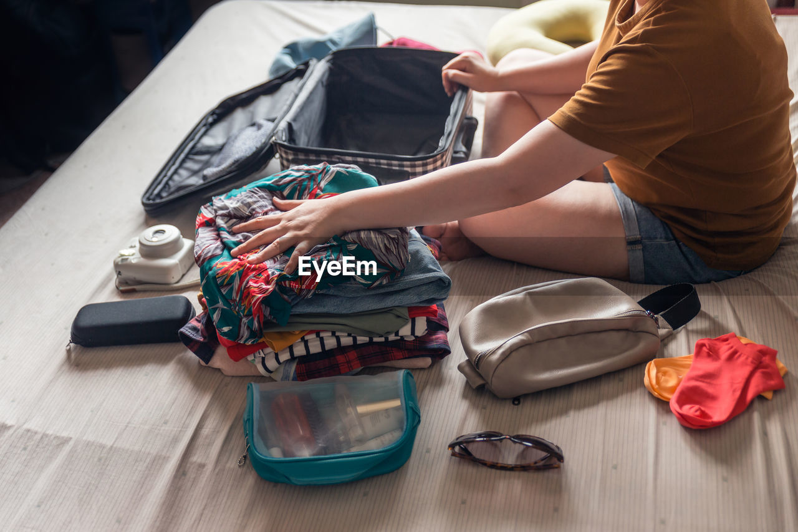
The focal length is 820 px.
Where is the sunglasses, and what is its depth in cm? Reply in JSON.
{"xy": [507, 451], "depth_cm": 95.1}
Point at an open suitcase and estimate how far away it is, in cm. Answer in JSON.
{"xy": [325, 124], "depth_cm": 148.8}
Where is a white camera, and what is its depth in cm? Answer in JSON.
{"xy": [154, 256], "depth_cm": 119.9}
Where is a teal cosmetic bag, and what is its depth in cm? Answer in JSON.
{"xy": [331, 427], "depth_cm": 97.8}
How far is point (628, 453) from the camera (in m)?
0.941
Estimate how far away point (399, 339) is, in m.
1.058
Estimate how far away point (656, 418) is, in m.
0.971
